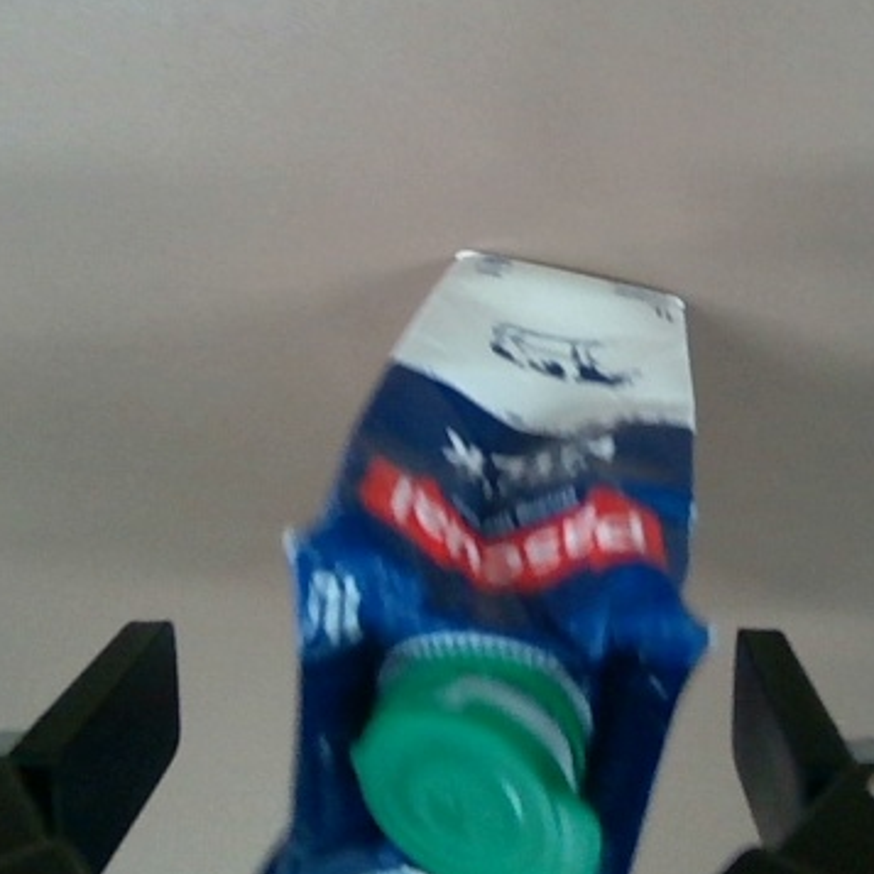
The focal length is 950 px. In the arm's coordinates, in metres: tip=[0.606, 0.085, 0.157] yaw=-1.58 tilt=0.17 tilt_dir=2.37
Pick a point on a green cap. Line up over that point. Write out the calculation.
Green cap: pixel (473, 794)
Going straight down, the gripper lands at: (465, 652)
Error right in the image ≈ 0.009 m
Error up in the image ≈ 0.011 m (measured parallel to the ground, though from here the point appears below the landing spot)
Image right, in the arm's axes = (cos(yaw), sin(yaw)) = (cos(-1.58), sin(-1.58)) = (-0.009, -1.000)
Image up, in the arm's axes = (-sin(yaw), cos(yaw)) = (1.000, -0.009)
Move = error right × image right + error up × image up = 0.009 × (-0.009, -1.000) + 0.011 × (1.000, -0.009) = (0.011, -0.009) m
Goal = tip + move = (0.606, 0.085) + (0.011, -0.009) = (0.617, 0.076) m
Distance to move = √(0.011² + (-0.009)²) = 0.014 m
Already lined up (within 0.02 m)? 0.014 < 0.02, so yes
